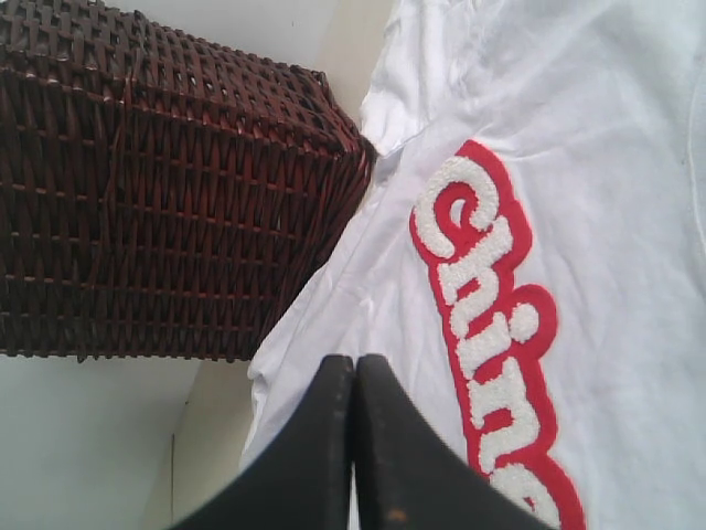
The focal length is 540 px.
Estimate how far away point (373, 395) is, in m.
0.096
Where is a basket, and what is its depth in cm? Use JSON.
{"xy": [143, 188], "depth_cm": 43.6}
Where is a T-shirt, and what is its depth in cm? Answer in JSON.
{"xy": [618, 166], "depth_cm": 24.6}
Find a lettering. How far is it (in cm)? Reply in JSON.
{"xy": [491, 320], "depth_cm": 30.3}
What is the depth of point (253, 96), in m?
0.478
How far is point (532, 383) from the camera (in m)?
0.271
